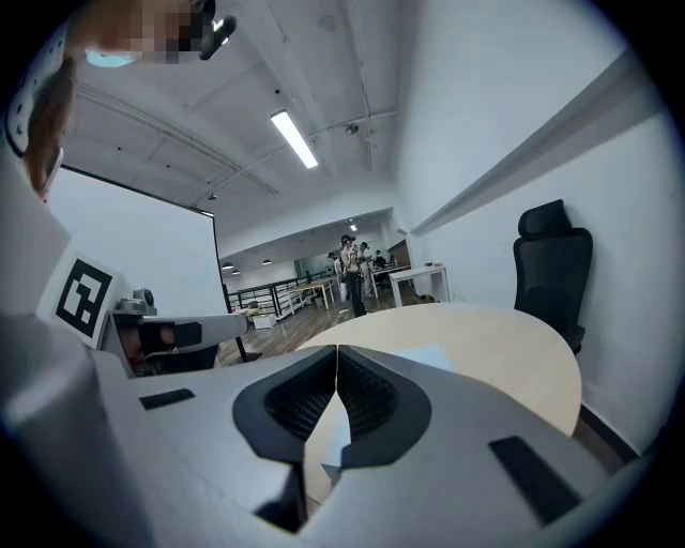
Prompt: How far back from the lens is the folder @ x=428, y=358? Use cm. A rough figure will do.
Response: 35

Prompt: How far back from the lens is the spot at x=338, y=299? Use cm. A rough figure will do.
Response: 534

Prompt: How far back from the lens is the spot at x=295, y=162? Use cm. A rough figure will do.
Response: 301

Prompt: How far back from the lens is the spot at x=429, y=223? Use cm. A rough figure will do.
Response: 231

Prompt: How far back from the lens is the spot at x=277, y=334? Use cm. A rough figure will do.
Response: 312

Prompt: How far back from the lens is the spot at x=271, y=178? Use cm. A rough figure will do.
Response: 337

